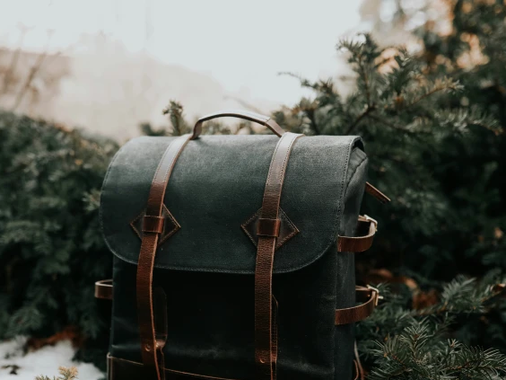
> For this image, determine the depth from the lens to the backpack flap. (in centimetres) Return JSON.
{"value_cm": 70.8}
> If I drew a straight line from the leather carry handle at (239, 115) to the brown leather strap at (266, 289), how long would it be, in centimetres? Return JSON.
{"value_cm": 23.9}
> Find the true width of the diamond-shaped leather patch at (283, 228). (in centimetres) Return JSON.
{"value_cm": 6.8}
